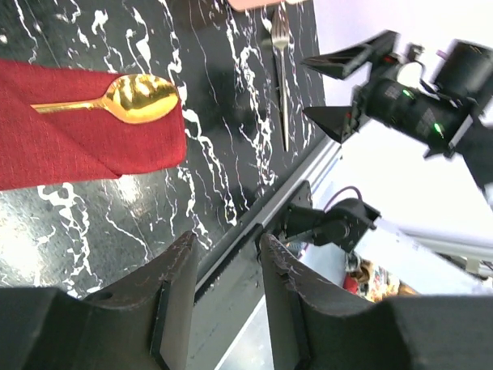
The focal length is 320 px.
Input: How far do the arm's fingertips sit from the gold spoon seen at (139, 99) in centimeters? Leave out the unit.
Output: 19.0
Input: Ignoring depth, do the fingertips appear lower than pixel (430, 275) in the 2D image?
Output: no
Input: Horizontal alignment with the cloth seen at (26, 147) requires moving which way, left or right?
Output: left
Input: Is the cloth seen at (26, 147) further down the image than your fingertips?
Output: no
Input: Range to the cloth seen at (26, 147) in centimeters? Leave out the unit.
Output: 21.5
